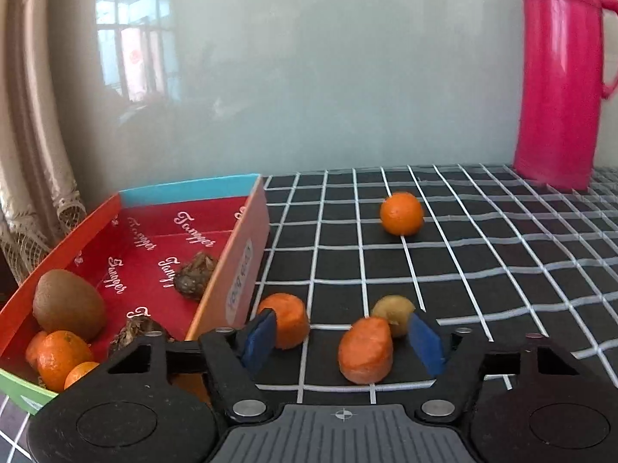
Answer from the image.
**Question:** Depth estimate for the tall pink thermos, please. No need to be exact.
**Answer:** 30 centimetres

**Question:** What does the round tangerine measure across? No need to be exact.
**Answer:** 4 centimetres

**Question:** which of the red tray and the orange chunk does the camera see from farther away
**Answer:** the red tray

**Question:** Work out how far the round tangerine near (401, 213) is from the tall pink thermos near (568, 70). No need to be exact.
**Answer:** 32 centimetres

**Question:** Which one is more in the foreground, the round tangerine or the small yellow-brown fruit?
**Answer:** the small yellow-brown fruit

